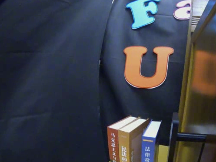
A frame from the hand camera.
How far into the scene is point [65, 121], counting from the camera? No need to be exact. Reply in plain English.
=> Roughly 69 cm.
Give me the direct distance from point [192, 16] to point [190, 83]. No need to be exact. Reply in plain English.
=> It's about 20 cm.
Point [65, 121] is how far from point [81, 154]? No need to be exact. Reply in plain English.
=> It's about 26 cm.
